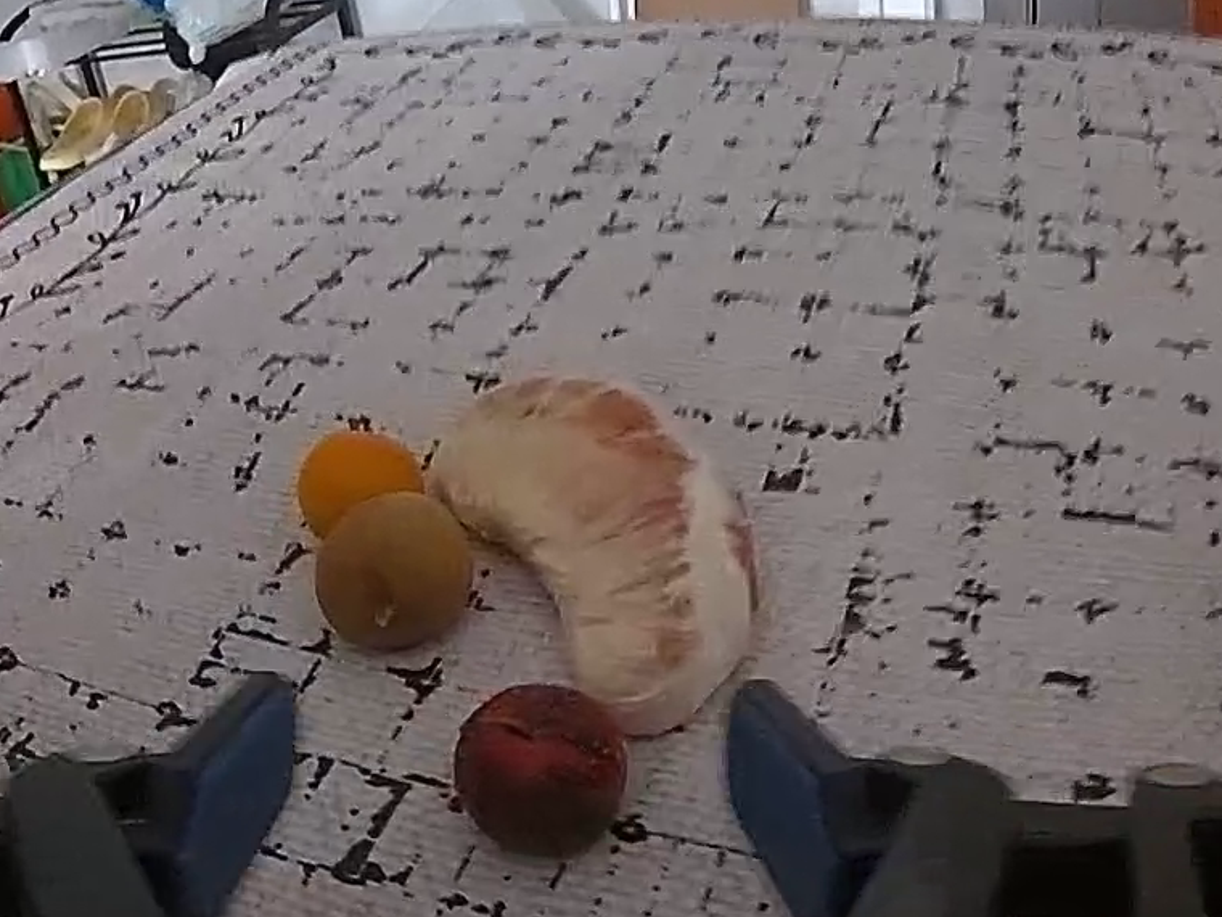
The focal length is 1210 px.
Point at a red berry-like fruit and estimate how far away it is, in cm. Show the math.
Pixel: (539, 755)
Edge pixels: (455, 755), (624, 784)
Span in pixels = √((624 - 455)² + (784 - 755)²) = 171 px
Real span ≈ 2.5 cm
Depth = focal length · real span / span in pixels = 1210 · 2.5 / 171 = 17.7 cm
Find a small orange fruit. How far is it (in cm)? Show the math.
Pixel: (352, 464)
Edge pixels: (297, 500), (404, 447)
Span in pixels = √((404 - 297)² + (500 - 447)²) = 119 px
Real span ≈ 2.3 cm
Depth = focal length · real span / span in pixels = 1210 · 2.3 / 119 = 23.4 cm
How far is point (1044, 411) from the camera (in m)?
0.23
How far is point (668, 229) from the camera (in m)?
0.32
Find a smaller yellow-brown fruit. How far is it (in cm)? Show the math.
Pixel: (396, 567)
Edge pixels: (393, 493), (393, 650)
Span in pixels = 650 - 493 = 157 px
Real span ≈ 2.7 cm
Depth = focal length · real span / span in pixels = 1210 · 2.7 / 157 = 20.8 cm
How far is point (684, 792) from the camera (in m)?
0.17
